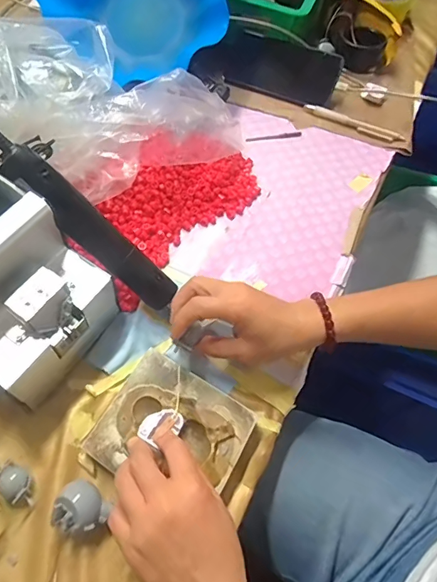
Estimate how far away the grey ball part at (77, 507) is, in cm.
33.2
